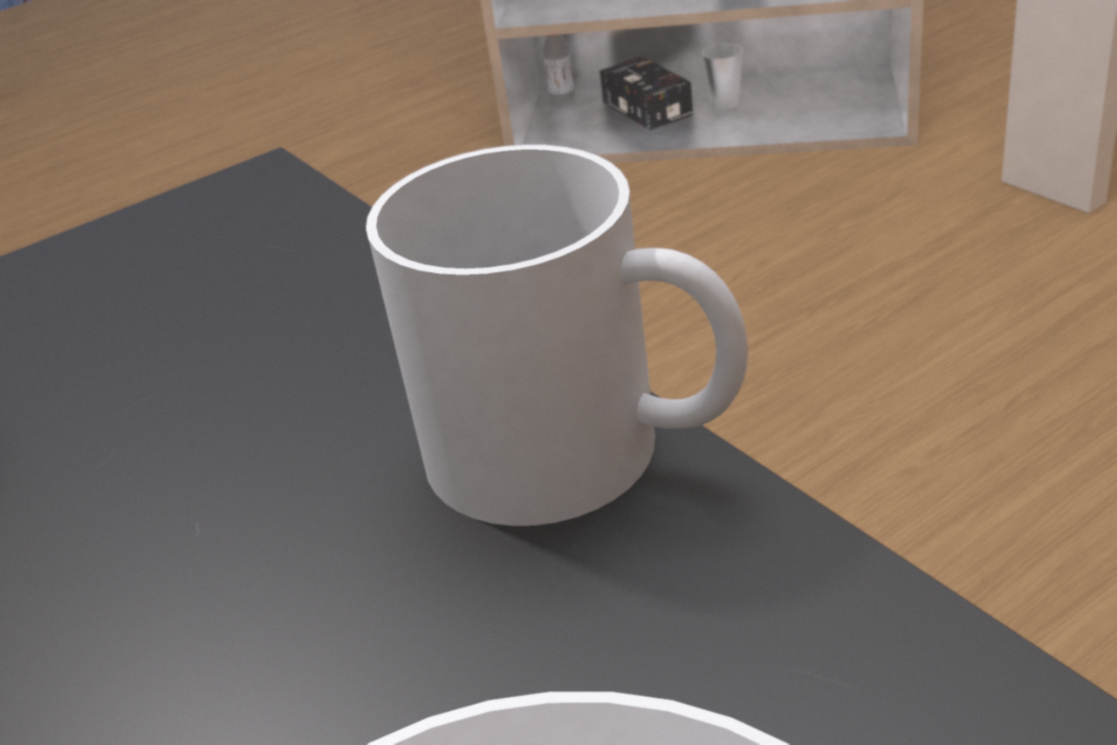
From where this photo was taken, how far away is the surface at (341, 160) in metres?
Answer: 2.3
what's the real distance the surface at (679, 267) to the surface at (652, 387)
Report lengths in metres.
Answer: 1.2
how about the mug near (535, 332), is it farther than 0.6 m from the camera
Yes or no?
Answer: No.
Tell me which of the surface at (911, 58) and the surface at (150, 9) is more distant from the lens.
Answer: surface at (150, 9)
Which lies at a shorter distance from the camera: the surface at (679, 267) or the surface at (652, 387)?
Answer: surface at (679, 267)
How much farther off is the surface at (761, 53) than the surface at (576, 320) in metres?
Answer: 1.9
Give the 3D distance separating the mug near (535, 332) and the surface at (761, 53). Report lengths in metres.
Answer: 2.1
